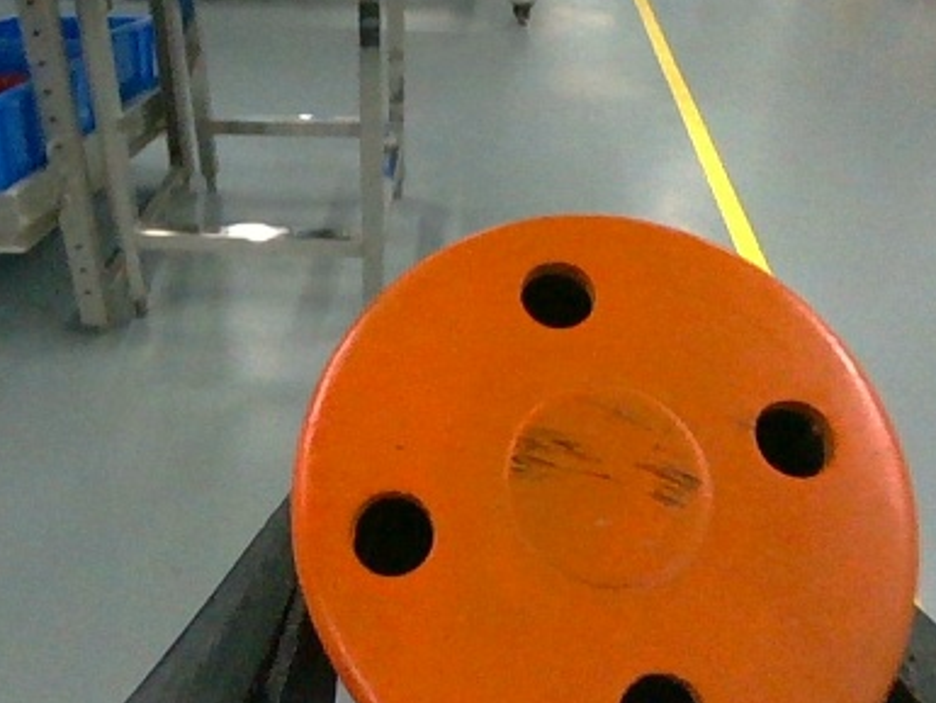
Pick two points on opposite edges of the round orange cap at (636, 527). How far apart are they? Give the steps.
Actual size ~ 4.4 cm
Edge pixels: (295, 527), (915, 527)
Size in pixels = 915 - 295 = 620 px
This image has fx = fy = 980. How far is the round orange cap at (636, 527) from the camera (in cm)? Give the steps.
Depth = focal length * actual size / size in pixels = 980 * 4.4 / 620 = 7.0 cm
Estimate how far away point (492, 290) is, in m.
0.071
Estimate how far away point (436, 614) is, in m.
0.065
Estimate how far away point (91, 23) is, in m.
1.625
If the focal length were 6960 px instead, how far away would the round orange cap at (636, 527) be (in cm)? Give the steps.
Depth = focal length * actual size / size in pixels = 6960 * 4.4 / 620 = 49.4 cm
